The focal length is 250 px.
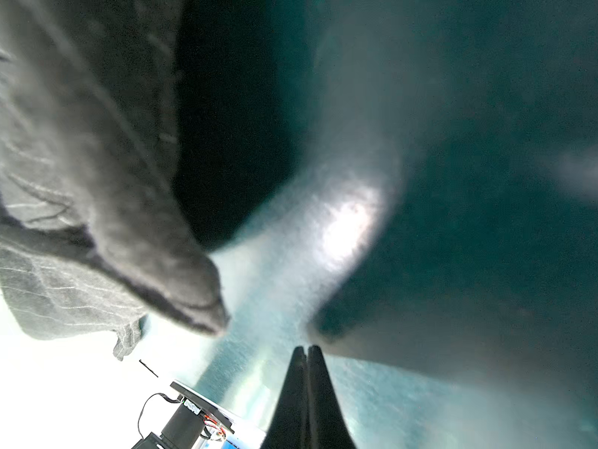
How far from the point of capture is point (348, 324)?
79 mm

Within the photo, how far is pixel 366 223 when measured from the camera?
0.171 feet

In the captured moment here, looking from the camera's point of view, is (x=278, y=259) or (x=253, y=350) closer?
(x=278, y=259)

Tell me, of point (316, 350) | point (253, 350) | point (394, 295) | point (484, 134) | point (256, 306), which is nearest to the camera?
point (484, 134)

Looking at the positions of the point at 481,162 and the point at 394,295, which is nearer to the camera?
the point at 481,162

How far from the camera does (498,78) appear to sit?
0.098 ft

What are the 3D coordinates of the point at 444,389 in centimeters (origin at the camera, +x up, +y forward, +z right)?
(-4.4, 7.3, 4.2)

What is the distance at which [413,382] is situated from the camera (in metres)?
0.08

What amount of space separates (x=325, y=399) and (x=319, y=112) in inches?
2.46

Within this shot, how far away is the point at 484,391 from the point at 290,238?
6.1cm

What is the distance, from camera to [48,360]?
1.895 feet

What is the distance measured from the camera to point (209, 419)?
18.40 inches

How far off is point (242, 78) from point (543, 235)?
0.06 m

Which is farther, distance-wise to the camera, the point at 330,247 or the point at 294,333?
the point at 294,333

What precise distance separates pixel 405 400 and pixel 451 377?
2.7cm

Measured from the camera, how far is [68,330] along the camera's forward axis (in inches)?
5.55

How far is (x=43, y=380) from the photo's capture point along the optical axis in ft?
1.89

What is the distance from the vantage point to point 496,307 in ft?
0.16

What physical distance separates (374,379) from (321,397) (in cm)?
3.5

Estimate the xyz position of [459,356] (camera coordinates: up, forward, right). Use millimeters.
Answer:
(-30, 62, 39)

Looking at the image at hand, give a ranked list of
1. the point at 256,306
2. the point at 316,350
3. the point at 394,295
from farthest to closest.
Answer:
1. the point at 256,306
2. the point at 316,350
3. the point at 394,295

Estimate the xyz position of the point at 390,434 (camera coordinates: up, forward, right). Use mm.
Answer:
(-85, 111, 40)
